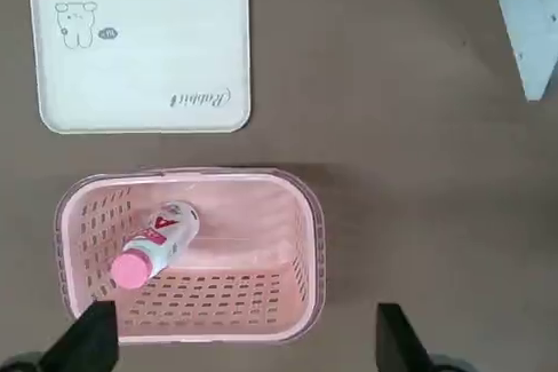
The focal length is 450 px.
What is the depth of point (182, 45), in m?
0.63
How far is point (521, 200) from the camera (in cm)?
63.7
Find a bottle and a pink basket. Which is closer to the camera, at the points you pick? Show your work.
Bottle: at (173, 227), depth ≈ 55.6 cm
Pink basket: at (246, 284), depth ≈ 62.6 cm
Comparison: 55.6 < 62.6
Answer: bottle
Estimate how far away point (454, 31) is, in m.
0.61
